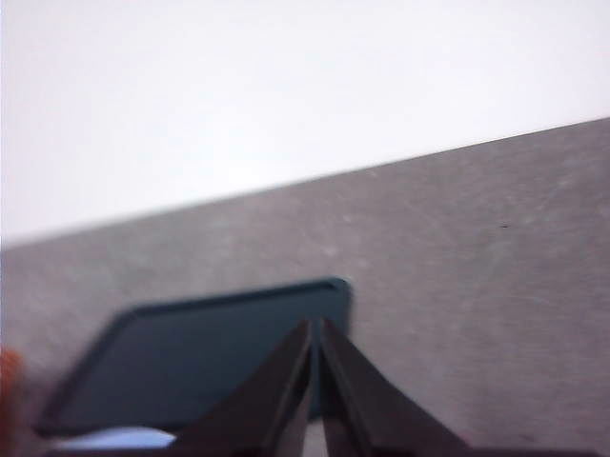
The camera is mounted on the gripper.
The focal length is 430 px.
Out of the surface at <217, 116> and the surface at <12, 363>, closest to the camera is the surface at <12, 363>.
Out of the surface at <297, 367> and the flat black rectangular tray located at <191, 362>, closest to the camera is the surface at <297, 367>.
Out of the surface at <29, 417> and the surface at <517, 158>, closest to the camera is the surface at <29, 417>.
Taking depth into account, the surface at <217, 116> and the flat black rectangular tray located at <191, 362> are 48 centimeters apart.
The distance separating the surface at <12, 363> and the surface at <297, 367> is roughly 35 centimeters.
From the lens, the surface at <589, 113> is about 67 centimeters away.
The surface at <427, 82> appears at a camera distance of 67 centimeters.
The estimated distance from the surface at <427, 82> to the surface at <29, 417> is 65 centimeters.
